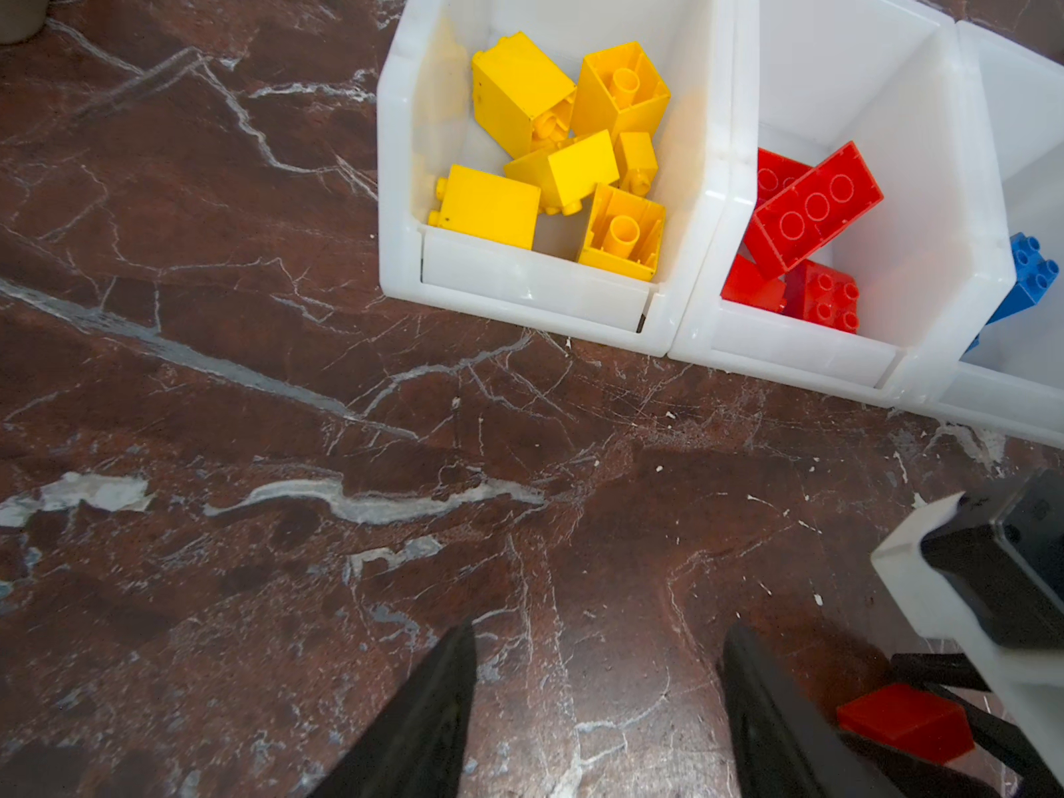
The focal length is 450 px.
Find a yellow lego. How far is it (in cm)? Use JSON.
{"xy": [523, 90], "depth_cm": 20.7}
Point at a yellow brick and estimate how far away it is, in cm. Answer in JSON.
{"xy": [571, 167], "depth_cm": 18.6}
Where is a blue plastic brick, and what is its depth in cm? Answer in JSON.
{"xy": [1037, 272], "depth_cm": 24.7}
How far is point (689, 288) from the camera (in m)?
0.18
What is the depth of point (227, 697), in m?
0.15
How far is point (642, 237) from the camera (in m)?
0.20
